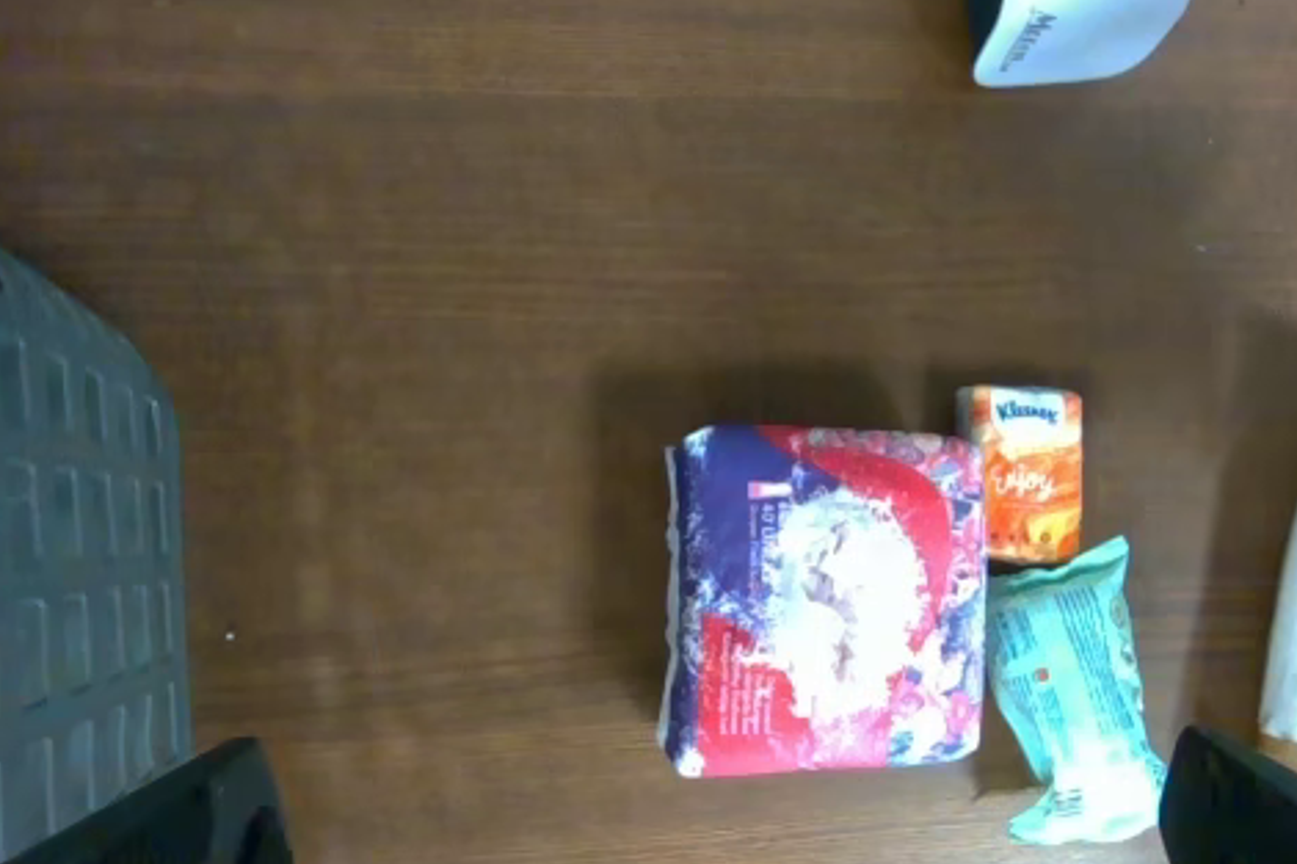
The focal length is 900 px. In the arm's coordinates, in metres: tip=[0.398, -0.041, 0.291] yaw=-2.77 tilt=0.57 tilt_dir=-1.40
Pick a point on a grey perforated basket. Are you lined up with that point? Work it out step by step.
Grey perforated basket: pixel (17, 710)
Where the gripper would land: (639, 613)
Error right in the image ~ -0.167 m
Error up in the image ~ -0.018 m
Image right, in the arm's axes = (cos(yaw), sin(yaw)) = (cos(-2.77), sin(-2.77)) = (-0.932, -0.363)
Image up, in the arm's axes = (-sin(yaw), cos(yaw)) = (0.363, -0.932)
Move = error right * image right + error up * image up = -0.167 * (-0.932, -0.363) + (-0.018) * (0.363, -0.932) = (0.149, 0.077) m
Target = tip + move = (0.398, -0.041) + (0.149, 0.077) = (0.547, 0.036) m
Distance to move = sqrt(0.149**2 + 0.077**2) = 0.168 m
Lined up (within 0.02 m)? 0.168 >= 0.02, so no
